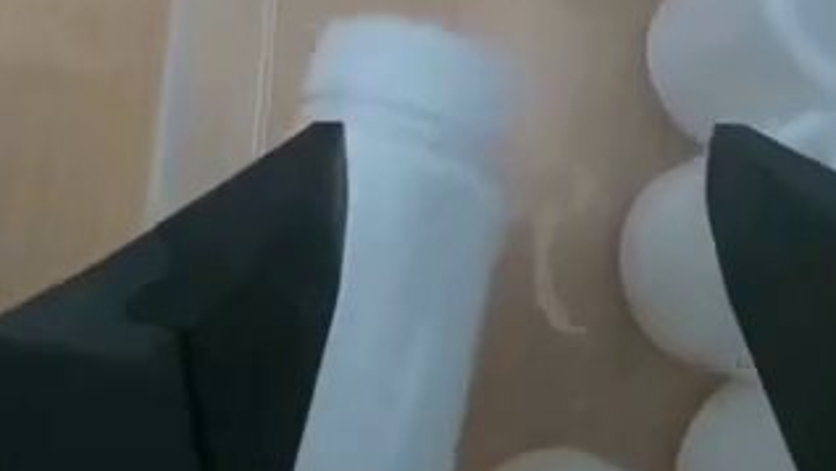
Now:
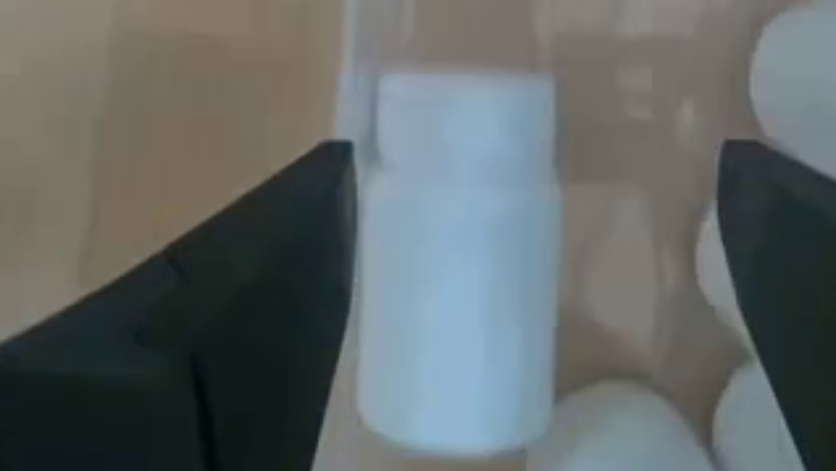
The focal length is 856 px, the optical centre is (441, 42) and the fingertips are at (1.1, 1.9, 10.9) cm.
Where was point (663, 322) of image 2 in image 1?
[596, 364]
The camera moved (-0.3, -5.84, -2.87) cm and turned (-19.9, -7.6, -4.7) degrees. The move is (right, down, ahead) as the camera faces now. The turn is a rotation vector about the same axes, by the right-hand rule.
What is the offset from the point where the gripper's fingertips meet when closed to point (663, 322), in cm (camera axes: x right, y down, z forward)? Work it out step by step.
Match in image 1: (596, 364)
Lens distortion: small
With the camera's turn undone = (596, 364) rotated by (19.9, 7.6, 4.7) degrees = (689, 73)
Disparity in y = 73 - 322 = -249 px
Pixels from centre = 73 - 42 = 31 px
Depth = (focal length * move down - pixels from centre * move ahead) / disparity = (856 * (-5.84) - 31 * (-2.87)) / (-249) = (-4999.04 - (-88.97)) / (-249) = -4910.07 / (-249) = 19.7 cm
Right of the camera = (x - centre x) * depth / focal length = (663 - 441) * 19.7 / 856 = 5.1 cm
Down from the camera = (y - centre y) * depth / focal length = (322 - 42) * 19.7 / 856 = 6.4 cm
From the fingertips = (right, down, depth) - fingertips = (5.1, 6.4, 19.7) - (1.1, 1.9, 10.9) = (4.0, 4.5, 8.8) cm
Would the fingertips close on that exact spot? no
